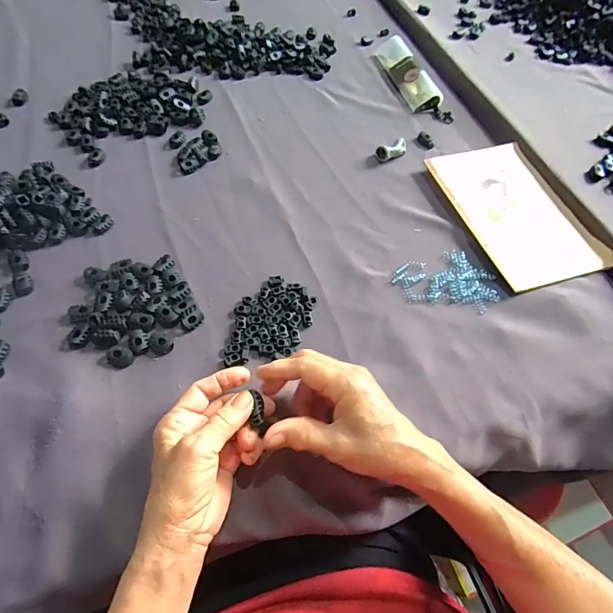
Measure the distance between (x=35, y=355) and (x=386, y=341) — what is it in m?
0.32

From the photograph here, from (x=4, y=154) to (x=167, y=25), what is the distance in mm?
329

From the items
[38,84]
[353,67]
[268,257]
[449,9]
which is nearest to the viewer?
[268,257]

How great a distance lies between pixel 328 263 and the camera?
436 millimetres

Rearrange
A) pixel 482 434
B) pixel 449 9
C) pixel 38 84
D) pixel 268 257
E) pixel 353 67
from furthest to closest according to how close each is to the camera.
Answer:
pixel 449 9
pixel 353 67
pixel 38 84
pixel 268 257
pixel 482 434

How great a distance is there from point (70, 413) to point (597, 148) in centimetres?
70.1

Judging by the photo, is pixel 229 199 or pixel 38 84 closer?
pixel 229 199

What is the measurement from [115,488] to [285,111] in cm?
50.3

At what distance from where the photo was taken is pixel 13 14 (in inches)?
24.56

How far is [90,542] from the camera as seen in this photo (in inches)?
11.22

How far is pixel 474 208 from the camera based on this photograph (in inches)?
18.96

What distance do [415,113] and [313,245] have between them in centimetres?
30.8

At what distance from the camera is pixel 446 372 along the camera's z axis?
1.227ft

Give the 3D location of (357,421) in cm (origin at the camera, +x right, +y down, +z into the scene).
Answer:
(3.5, 7.9, 27.7)

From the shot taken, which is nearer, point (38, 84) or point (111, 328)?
point (111, 328)

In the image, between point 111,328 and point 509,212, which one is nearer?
point 111,328

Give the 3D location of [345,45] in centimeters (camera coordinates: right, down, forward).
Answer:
(6.5, -43.5, 67.0)

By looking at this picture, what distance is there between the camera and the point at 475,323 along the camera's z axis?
1.341ft

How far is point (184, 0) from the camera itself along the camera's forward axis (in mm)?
701

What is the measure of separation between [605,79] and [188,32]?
2.196 ft

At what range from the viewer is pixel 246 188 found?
1.590 ft

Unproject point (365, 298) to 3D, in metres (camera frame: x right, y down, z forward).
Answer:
(0.061, -0.009, 0.417)

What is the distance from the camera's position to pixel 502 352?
39.1cm
